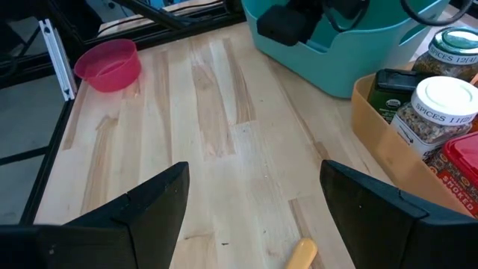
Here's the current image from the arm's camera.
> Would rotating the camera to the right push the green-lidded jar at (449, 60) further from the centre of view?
No
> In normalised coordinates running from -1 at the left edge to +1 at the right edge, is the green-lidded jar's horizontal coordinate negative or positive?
Positive
